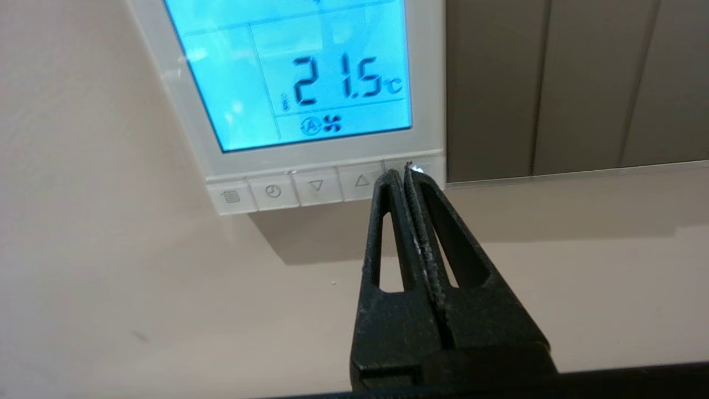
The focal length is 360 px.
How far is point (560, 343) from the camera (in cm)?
20.8
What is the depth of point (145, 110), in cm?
13.6
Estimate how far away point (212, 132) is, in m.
0.120
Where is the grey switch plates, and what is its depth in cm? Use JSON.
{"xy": [576, 83], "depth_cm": 11.1}
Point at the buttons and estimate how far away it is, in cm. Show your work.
Position in the image: (327, 185)
Edges: (297, 191), (339, 183)
Size in pixels = √((339 - 297)² + (191 - 183)²) = 43 px
Real size ≈ 1.6 cm
Distance = focal length · real size / size in pixels = 360 · 1.6 / 43 = 13.4 cm
